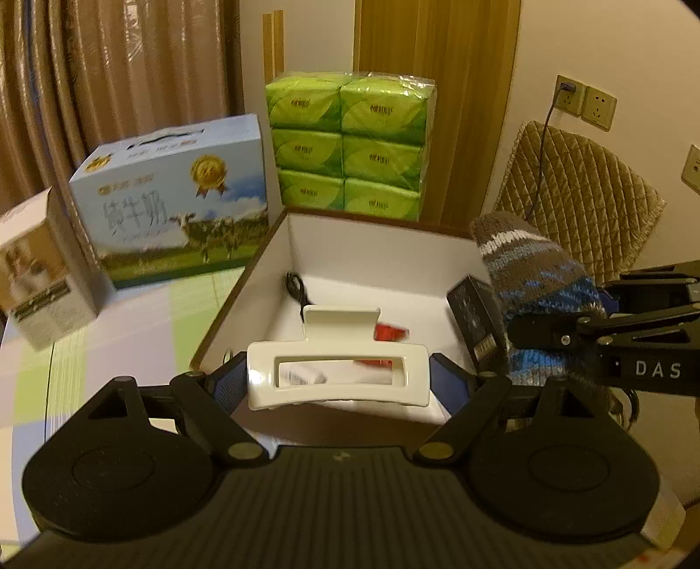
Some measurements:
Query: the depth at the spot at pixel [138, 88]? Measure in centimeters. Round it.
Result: Looks like 85 cm.
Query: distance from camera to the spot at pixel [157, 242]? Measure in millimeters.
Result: The camera is 408 mm from the spot at pixel [157, 242].
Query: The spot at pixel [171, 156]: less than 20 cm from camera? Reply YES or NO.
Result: NO
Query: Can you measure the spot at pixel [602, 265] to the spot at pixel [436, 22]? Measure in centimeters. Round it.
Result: Estimated: 64 cm.
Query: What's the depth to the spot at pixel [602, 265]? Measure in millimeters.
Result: It's roughly 578 mm from the lens.
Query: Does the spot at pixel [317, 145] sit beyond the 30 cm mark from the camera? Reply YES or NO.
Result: YES
